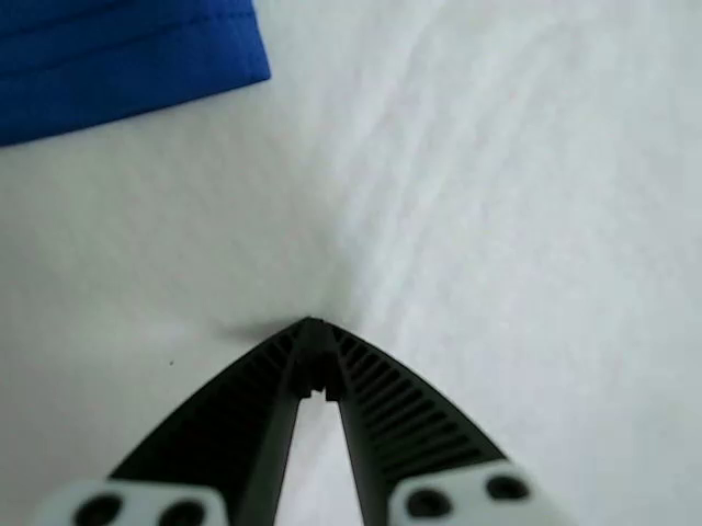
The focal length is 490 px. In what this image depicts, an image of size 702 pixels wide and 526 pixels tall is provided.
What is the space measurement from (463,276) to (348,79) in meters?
0.05

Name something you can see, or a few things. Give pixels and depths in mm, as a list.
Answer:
- blue shirt (120, 49): 101 mm

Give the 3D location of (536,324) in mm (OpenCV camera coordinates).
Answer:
(46, 15, 121)

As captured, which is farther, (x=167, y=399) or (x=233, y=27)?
(x=167, y=399)

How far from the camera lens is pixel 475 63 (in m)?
0.11

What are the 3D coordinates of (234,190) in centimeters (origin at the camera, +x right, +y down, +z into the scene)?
(-2.7, -1.7, 11.4)

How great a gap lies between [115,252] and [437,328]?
3.12 inches

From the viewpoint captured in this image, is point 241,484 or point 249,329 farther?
point 249,329

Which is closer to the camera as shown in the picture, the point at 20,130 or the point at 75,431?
the point at 20,130

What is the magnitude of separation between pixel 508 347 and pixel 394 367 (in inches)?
1.35

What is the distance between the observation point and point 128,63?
10.2cm

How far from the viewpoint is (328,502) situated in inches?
5.37

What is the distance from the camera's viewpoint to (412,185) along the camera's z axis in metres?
0.11

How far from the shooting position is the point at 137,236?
117 millimetres

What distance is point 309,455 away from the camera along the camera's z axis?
0.13m

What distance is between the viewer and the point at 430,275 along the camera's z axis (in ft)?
0.39

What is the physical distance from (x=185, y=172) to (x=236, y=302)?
3.3 cm

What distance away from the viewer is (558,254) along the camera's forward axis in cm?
11.7
